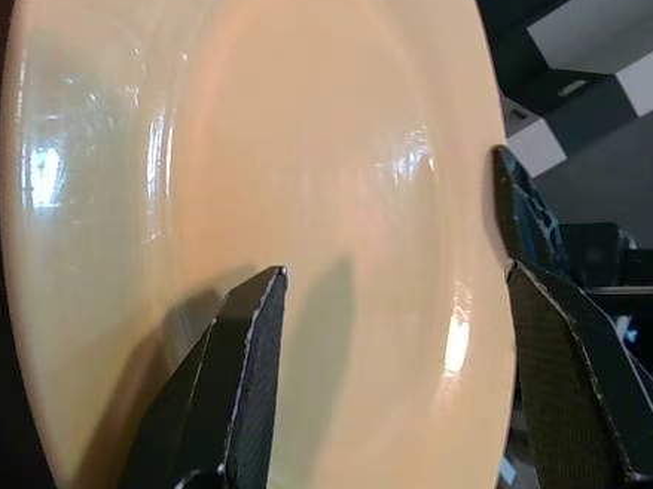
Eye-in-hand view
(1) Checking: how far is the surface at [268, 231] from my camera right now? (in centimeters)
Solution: 13 cm.
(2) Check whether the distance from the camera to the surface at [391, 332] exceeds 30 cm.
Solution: Nope.
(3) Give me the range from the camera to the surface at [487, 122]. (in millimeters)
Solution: 231 mm.
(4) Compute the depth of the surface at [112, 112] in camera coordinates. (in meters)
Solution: 0.09 m.
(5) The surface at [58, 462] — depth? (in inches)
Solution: 3 in.
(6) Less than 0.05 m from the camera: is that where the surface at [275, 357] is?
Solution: Nope.
